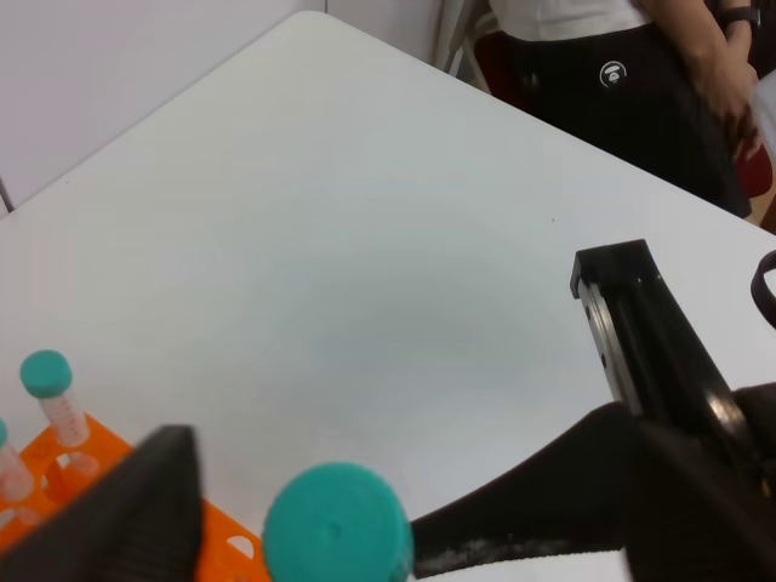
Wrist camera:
fingertip-to-test tube seen at (46, 376) distance = 0.26 m
